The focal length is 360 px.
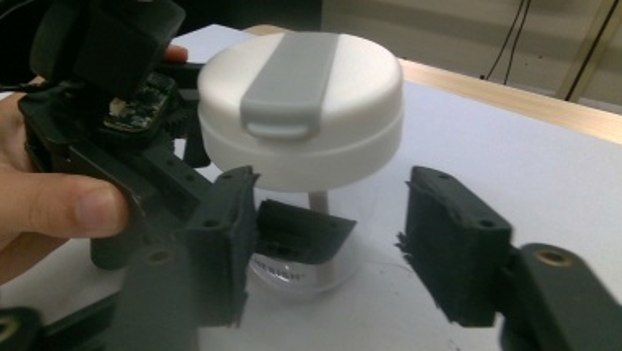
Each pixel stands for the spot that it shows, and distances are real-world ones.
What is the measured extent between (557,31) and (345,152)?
54.99 inches

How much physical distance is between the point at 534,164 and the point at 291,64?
228mm

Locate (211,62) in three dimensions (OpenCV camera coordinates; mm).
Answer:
(-40, -45, 139)

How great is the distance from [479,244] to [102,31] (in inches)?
4.72

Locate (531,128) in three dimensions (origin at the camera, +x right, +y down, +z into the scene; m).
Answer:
(0.191, -0.041, 0.311)

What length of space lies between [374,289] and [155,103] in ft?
0.464

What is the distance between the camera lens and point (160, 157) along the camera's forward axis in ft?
0.415

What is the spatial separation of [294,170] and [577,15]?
1.397 m

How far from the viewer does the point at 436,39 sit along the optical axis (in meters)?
1.383

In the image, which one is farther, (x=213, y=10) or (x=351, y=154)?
(x=213, y=10)

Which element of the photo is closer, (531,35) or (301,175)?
(301,175)

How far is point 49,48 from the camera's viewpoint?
0.108 meters

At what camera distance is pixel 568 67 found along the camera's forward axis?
3.968 ft

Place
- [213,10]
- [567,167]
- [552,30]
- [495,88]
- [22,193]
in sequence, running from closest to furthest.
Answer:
[22,193], [567,167], [495,88], [213,10], [552,30]

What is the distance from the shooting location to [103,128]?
0.122m

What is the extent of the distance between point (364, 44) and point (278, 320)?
136 millimetres

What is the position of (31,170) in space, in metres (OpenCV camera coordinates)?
(-0.110, -0.002, 0.135)

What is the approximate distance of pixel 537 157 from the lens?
279 mm

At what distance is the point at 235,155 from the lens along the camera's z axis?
4.79 inches

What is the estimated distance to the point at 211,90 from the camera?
0.121 meters

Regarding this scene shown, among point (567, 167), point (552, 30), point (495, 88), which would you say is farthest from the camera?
point (552, 30)

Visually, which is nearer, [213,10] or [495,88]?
[495,88]

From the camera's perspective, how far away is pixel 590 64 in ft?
3.833
